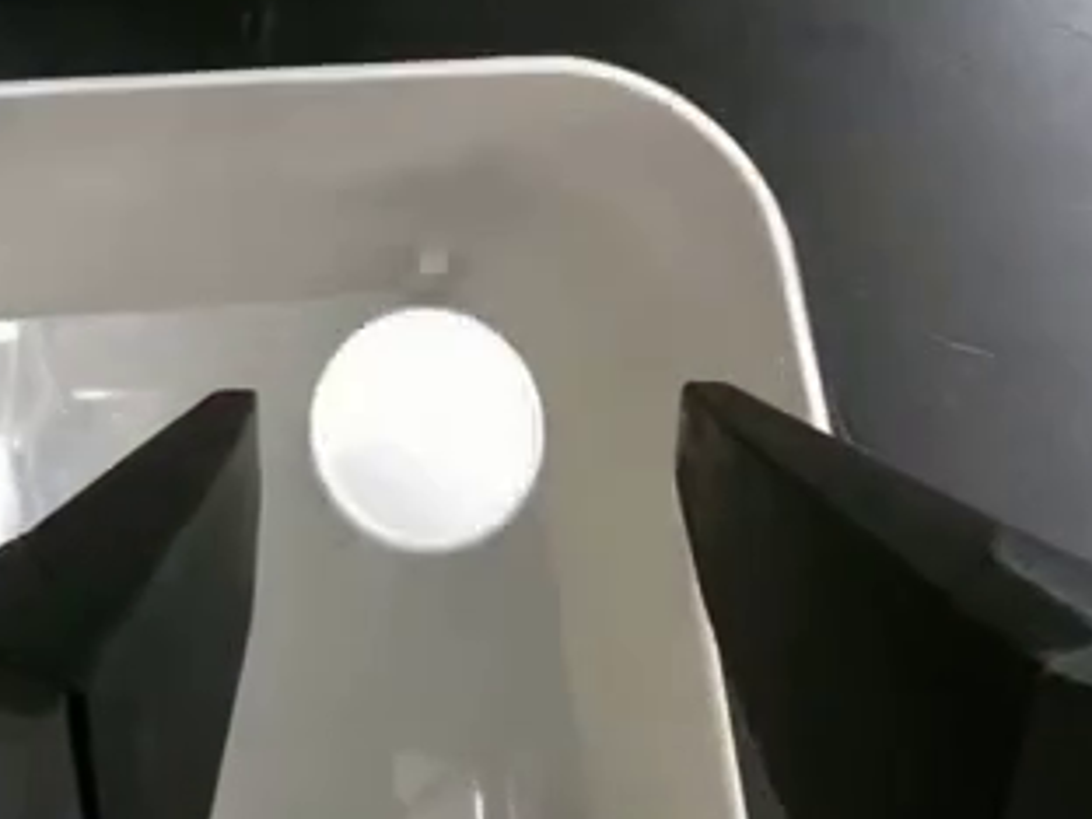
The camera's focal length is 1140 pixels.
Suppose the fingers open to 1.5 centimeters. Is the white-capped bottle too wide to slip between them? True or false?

True.

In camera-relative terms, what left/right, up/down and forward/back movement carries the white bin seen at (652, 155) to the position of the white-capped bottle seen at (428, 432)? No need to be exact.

Left: 3 centimeters, down: 3 centimeters, back: 0 centimeters.

